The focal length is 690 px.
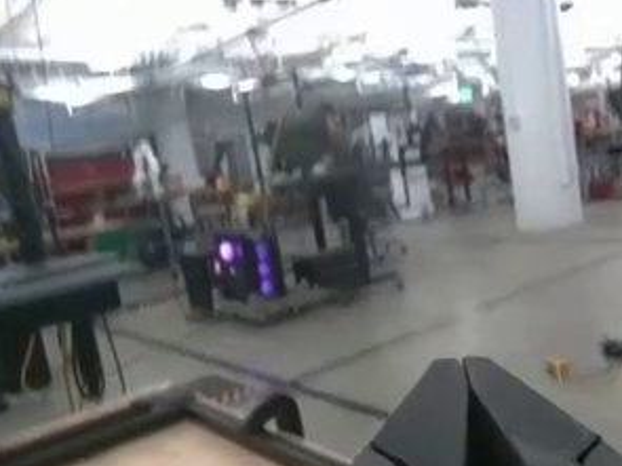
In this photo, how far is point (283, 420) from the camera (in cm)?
72.2

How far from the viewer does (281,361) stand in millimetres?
3960

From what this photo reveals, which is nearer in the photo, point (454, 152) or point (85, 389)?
point (85, 389)

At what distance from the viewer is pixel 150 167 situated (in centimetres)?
554.7

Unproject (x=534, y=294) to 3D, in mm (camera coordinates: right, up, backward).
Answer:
(1452, -396, -4293)

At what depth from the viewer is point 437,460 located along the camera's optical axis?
0.069 meters

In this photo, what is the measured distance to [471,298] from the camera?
4535mm

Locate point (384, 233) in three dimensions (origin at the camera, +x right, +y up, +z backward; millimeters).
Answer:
(650, -3, -5897)

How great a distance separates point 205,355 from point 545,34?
3.588 m

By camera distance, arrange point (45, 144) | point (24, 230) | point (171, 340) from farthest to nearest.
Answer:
point (45, 144)
point (171, 340)
point (24, 230)

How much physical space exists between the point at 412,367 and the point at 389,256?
2549 millimetres

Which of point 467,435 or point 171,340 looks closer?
point 467,435

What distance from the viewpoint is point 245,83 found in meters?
5.659

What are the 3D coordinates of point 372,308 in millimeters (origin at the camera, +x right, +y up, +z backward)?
(434, -529, -4729)

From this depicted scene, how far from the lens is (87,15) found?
206.43 inches

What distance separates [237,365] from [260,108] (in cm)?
244.4

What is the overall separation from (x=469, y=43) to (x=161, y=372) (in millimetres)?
3774

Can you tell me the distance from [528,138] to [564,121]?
1.041ft

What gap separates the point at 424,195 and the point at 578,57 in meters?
1.727

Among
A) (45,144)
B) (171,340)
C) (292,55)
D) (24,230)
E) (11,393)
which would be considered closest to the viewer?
(24,230)

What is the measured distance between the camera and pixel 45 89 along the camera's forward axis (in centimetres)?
520.5

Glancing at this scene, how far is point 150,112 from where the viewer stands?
5500 mm

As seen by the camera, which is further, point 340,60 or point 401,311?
point 340,60
